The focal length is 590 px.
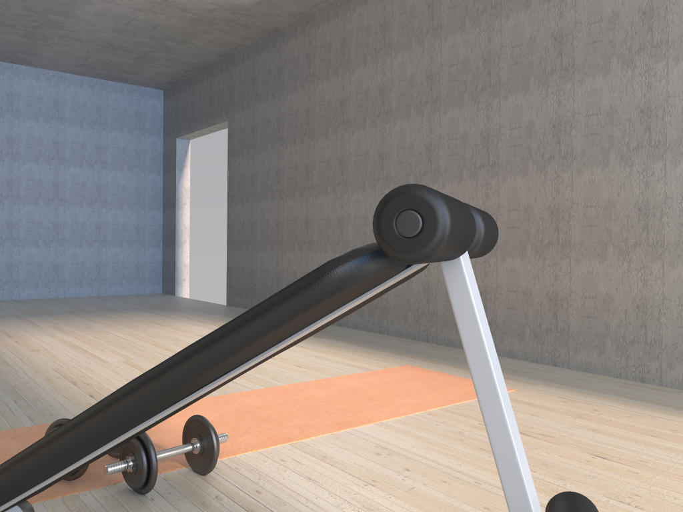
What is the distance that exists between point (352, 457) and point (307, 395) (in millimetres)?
798

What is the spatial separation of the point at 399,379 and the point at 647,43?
212cm

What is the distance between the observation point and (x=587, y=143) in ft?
10.7

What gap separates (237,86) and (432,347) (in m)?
3.84

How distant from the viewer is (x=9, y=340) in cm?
409

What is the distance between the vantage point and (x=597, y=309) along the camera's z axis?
3.21 meters

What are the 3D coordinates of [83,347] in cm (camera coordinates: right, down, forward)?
(-169, 60, 387)

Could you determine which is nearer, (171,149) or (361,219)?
(361,219)

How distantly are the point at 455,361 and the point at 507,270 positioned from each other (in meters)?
0.65

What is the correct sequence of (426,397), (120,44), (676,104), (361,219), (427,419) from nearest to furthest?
1. (427,419)
2. (426,397)
3. (676,104)
4. (361,219)
5. (120,44)

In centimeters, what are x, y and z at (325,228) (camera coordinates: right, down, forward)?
(-14, -24, 514)

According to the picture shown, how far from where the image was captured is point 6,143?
6901 millimetres

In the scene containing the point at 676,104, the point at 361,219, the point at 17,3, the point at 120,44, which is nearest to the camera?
the point at 676,104

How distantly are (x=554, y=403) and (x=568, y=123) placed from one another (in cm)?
162

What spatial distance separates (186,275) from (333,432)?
19.8 feet

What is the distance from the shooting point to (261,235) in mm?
5997

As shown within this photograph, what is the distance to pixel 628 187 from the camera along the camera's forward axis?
3.08 metres

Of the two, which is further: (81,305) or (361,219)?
(81,305)

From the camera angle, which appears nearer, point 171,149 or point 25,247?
point 25,247

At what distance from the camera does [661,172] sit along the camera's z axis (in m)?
2.94

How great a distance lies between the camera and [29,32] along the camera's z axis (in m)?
5.88

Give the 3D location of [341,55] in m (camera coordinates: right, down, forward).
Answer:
(0.00, -1.68, 4.96)

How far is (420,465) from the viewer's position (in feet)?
6.06
